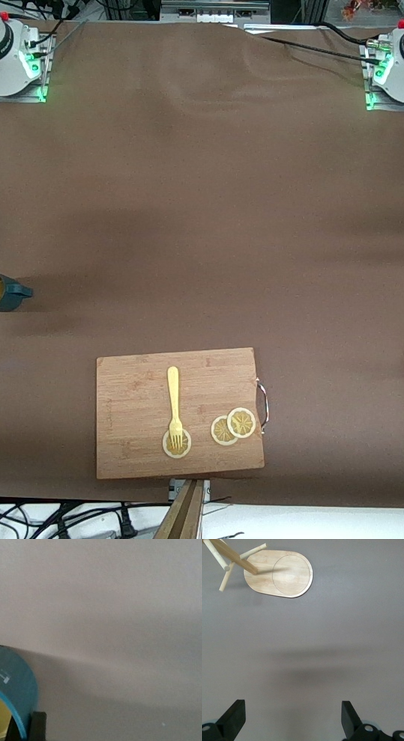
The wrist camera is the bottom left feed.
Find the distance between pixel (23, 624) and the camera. 21.3 centimetres
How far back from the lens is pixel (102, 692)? 22.9 centimetres
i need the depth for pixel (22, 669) 19.1 centimetres
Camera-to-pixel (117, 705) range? 23.3 centimetres
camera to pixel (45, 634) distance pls 21.6 centimetres
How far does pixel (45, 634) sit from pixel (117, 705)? 7.8 centimetres
